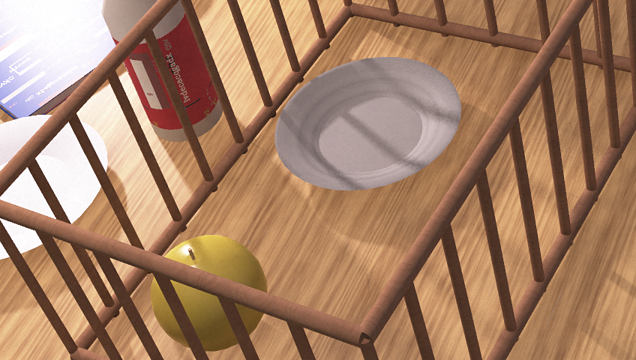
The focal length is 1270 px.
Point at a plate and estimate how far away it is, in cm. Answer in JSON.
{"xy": [367, 123], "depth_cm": 105.5}
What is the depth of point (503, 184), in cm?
97.9
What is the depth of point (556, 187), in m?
0.879
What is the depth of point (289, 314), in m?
0.703
